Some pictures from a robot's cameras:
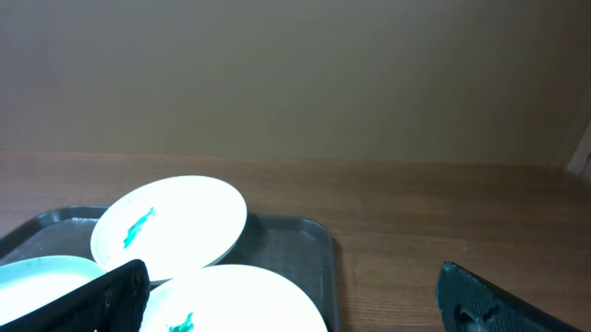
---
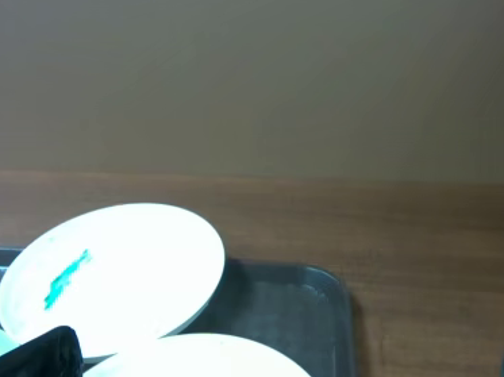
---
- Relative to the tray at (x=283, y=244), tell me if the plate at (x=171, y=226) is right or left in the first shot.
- left
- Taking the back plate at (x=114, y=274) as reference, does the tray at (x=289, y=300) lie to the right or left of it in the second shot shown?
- right
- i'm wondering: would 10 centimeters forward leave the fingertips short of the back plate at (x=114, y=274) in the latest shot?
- yes
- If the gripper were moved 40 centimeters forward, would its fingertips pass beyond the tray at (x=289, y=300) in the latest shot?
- yes
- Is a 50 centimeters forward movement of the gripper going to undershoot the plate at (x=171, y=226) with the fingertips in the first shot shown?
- no
